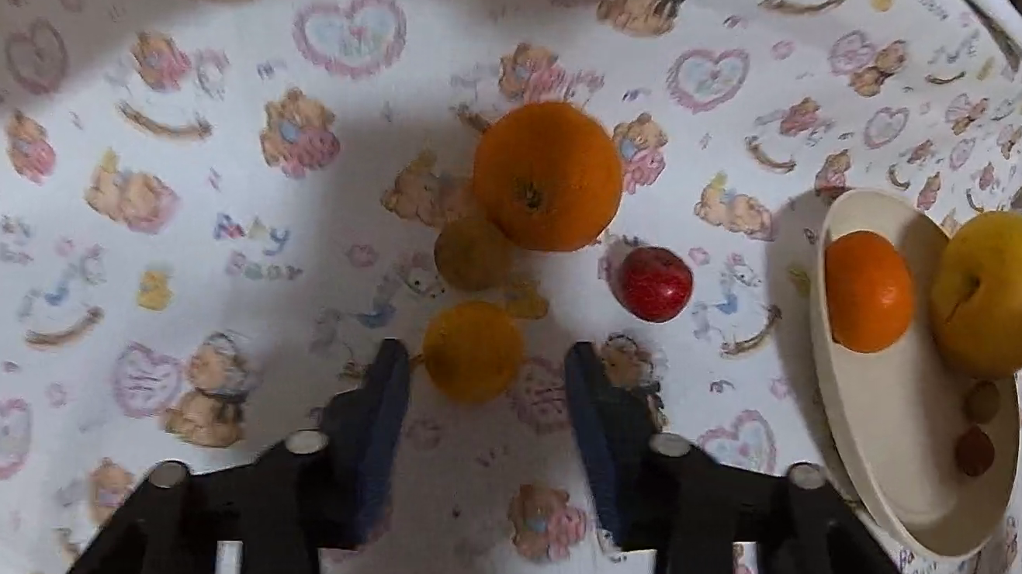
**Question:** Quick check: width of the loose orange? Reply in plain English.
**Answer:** Maybe 28mm.

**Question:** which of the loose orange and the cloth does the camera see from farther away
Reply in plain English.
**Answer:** I'd go with the cloth.

